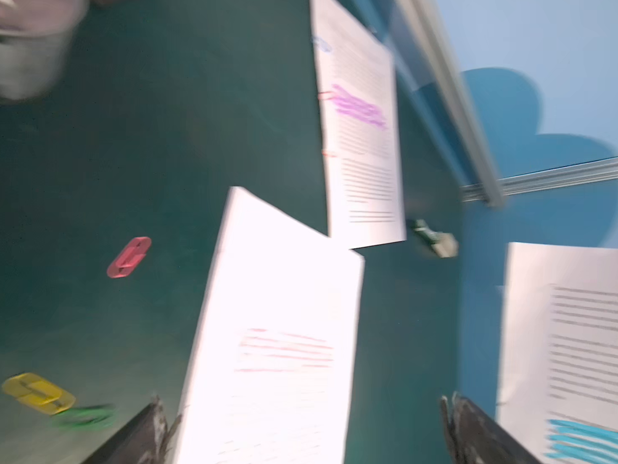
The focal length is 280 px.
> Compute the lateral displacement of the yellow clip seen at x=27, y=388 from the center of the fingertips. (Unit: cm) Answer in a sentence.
With respect to the gripper tips, the lateral displacement of the yellow clip seen at x=27, y=388 is 14.3cm left.
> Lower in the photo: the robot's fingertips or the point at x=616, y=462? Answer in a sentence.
The point at x=616, y=462 is lower in the photo.
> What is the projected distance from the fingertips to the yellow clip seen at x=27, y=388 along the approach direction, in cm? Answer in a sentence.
Looking down the gripper's axis, the fingertips are behind the yellow clip seen at x=27, y=388 by 3.4cm.
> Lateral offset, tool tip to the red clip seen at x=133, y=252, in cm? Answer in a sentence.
The left-right offset of the red clip seen at x=133, y=252 with respect to the end effector is 11.2cm left.
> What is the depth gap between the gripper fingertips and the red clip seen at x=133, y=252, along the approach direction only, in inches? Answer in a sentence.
The axial distance from the jaws to the red clip seen at x=133, y=252 is 3.8in.
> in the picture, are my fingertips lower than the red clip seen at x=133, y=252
Yes.
